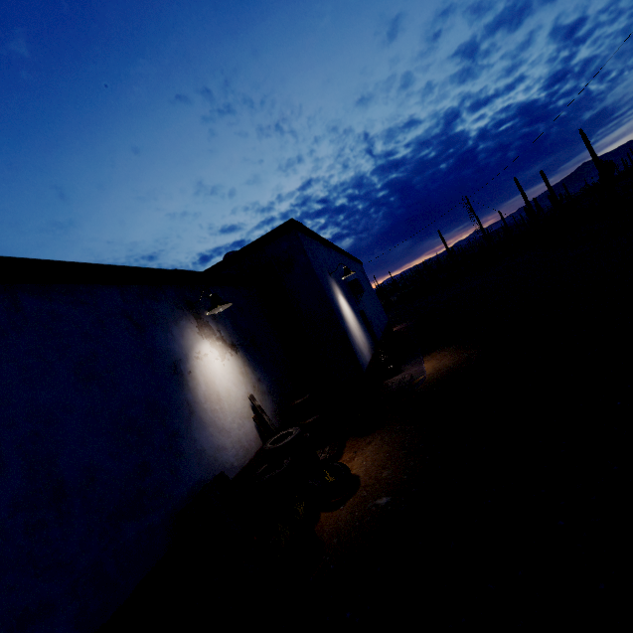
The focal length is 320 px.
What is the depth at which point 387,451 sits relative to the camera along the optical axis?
16.6 ft

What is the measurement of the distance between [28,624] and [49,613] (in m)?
0.13

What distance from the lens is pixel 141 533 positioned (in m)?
3.23

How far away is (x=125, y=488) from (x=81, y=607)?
36.2 inches

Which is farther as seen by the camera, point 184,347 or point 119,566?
point 184,347

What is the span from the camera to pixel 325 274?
29.5 feet

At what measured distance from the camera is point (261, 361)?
6.94 metres

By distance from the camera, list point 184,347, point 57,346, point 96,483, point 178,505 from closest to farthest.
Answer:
point 96,483, point 57,346, point 178,505, point 184,347

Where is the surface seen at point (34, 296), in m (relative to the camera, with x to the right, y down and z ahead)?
(-2.94, -0.21, 3.30)

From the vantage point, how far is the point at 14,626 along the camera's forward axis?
7.28 feet

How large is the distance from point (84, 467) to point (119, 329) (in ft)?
5.47

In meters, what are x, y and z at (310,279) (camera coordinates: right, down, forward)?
(-0.17, -0.94, 8.05)

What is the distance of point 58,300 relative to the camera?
350 centimetres

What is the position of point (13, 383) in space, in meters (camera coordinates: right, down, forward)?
(-2.70, 0.59, 2.82)

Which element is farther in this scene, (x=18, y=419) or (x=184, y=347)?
(x=184, y=347)

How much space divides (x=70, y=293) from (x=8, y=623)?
290 centimetres

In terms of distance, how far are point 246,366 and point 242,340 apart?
0.59 meters

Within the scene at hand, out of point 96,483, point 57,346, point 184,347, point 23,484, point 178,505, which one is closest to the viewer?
point 23,484

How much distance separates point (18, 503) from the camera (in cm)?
251

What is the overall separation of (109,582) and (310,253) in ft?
23.3

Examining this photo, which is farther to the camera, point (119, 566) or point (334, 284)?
point (334, 284)

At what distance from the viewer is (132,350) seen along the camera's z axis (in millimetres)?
4090

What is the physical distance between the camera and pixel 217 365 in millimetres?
5498
